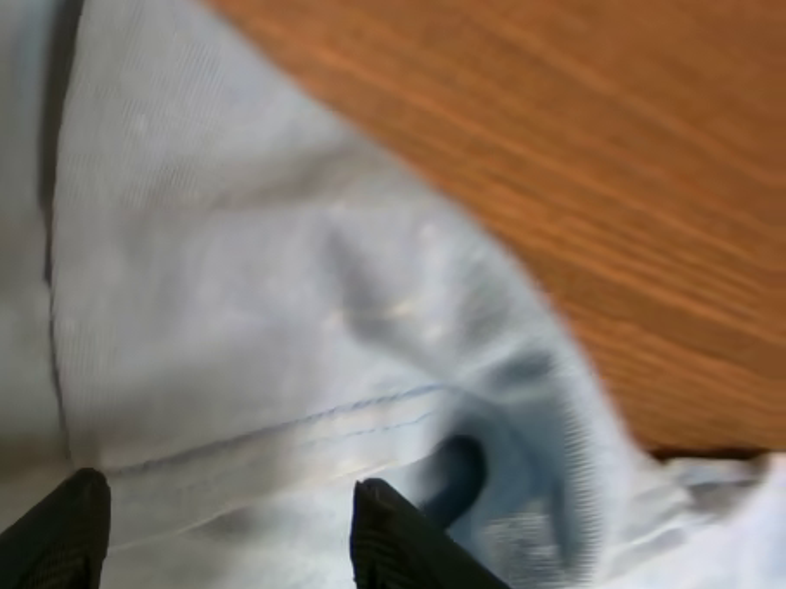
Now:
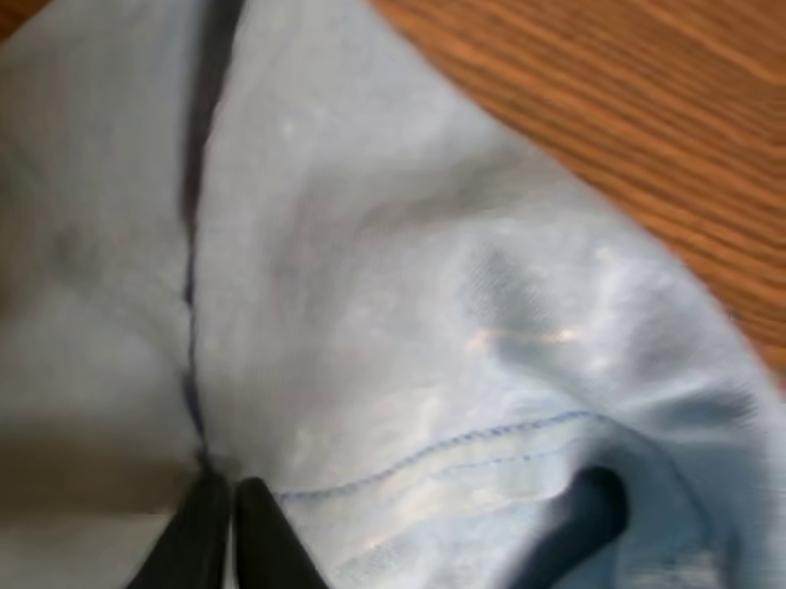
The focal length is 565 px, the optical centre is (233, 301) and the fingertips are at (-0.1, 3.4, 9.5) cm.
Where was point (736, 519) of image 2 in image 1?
[555, 465]
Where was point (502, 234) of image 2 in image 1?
[338, 216]
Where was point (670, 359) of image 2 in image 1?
[491, 325]
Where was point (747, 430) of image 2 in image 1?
[554, 383]
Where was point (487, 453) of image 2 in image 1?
[348, 426]
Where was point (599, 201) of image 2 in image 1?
[424, 186]
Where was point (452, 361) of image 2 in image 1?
[309, 339]
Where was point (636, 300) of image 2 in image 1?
[460, 273]
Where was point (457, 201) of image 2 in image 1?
[297, 187]
